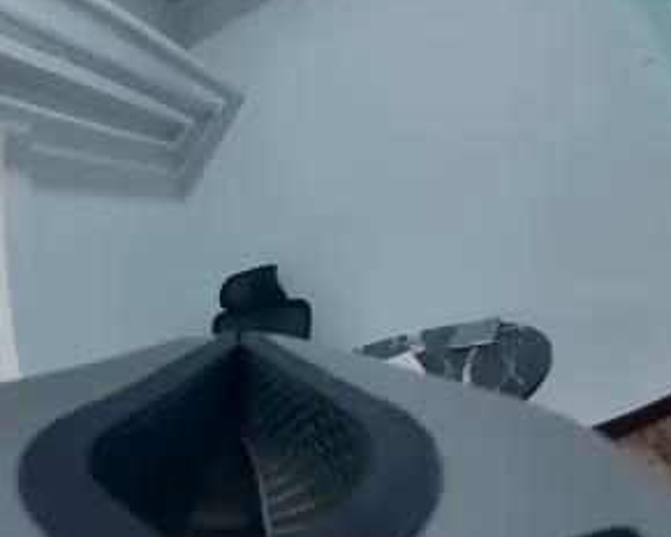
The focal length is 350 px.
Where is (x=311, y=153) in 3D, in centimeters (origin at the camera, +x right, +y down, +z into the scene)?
(-10.3, -53.7, 160.6)

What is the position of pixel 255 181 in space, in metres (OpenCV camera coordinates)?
(-0.395, -0.428, 1.693)

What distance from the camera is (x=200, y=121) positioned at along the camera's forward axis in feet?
5.654

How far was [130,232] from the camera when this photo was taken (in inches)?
55.73

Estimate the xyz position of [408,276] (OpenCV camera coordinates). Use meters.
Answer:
(0.308, 0.038, 1.554)

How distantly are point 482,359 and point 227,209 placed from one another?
132.5 cm

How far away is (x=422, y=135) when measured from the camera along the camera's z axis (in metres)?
1.472

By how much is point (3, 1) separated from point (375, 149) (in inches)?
61.45

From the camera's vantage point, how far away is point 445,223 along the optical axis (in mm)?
1496

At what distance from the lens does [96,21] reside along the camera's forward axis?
2.448 ft

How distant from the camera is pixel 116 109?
132.8 centimetres

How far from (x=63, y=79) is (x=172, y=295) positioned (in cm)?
112.2

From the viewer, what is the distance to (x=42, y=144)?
99.3cm

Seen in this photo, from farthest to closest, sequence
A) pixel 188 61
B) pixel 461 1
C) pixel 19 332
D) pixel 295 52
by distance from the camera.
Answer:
pixel 295 52, pixel 461 1, pixel 188 61, pixel 19 332

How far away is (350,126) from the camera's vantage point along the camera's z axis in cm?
154.4

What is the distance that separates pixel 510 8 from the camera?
1296 millimetres

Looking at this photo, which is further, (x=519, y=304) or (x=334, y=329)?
(x=334, y=329)

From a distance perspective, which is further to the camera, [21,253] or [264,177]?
[264,177]

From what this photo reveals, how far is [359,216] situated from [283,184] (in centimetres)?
40.5

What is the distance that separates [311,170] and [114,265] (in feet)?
3.264

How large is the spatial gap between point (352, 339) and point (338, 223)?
0.518m

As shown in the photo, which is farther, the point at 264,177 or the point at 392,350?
the point at 264,177

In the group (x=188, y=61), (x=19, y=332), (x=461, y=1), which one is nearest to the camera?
(x=19, y=332)
